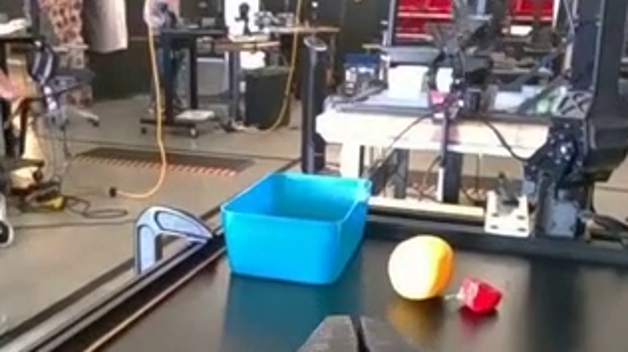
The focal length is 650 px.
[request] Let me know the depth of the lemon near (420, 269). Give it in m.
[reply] 0.564 meters.
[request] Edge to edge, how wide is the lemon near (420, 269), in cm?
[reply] 5.6 centimeters.
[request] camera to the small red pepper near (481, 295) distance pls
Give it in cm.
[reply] 55.5 centimeters.
